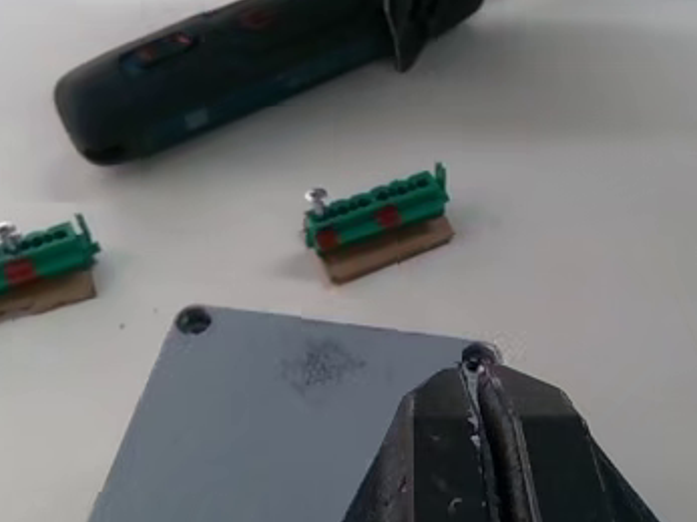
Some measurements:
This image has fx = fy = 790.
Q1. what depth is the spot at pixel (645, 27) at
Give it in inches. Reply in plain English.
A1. The spot at pixel (645, 27) sits 13.1 in from the camera.

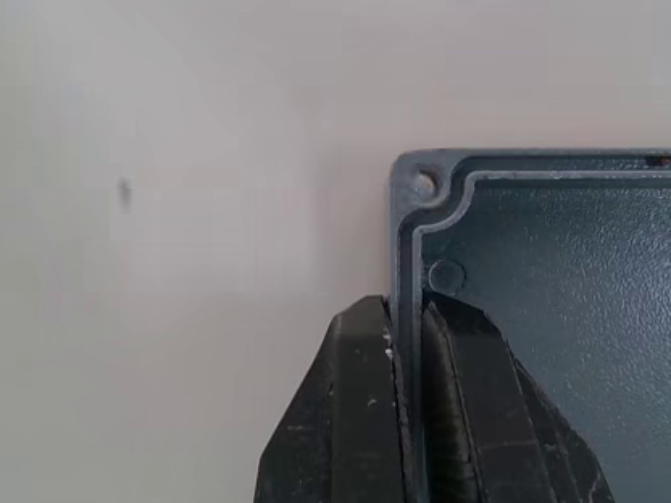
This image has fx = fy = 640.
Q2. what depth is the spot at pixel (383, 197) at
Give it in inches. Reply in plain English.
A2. The spot at pixel (383, 197) sits 4.2 in from the camera.

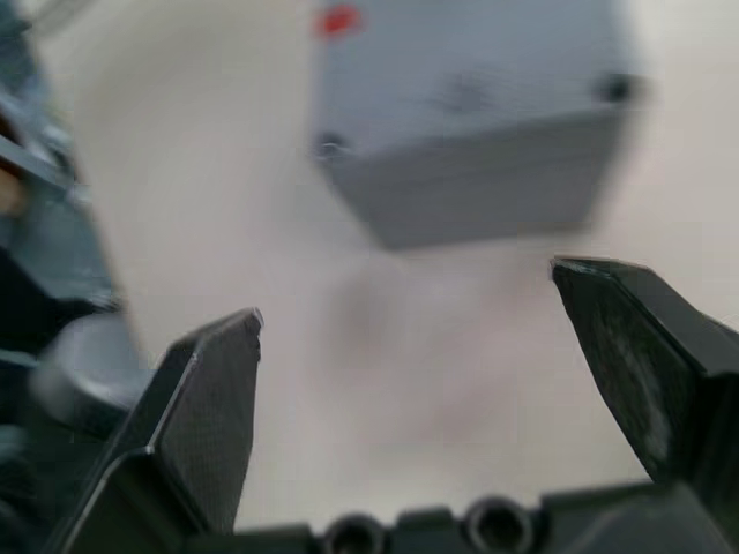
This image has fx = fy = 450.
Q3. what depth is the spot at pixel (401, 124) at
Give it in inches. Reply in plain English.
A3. The spot at pixel (401, 124) sits 4.0 in from the camera.

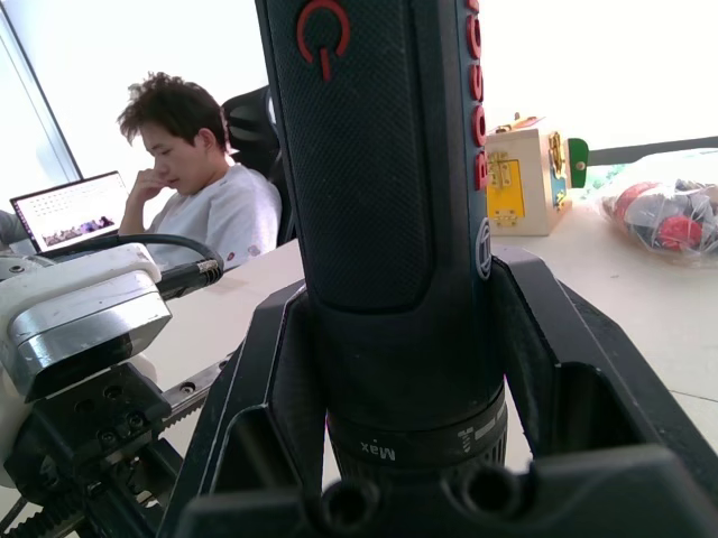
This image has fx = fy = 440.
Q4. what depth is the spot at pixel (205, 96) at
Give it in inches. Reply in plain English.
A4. The spot at pixel (205, 96) sits 41.3 in from the camera.

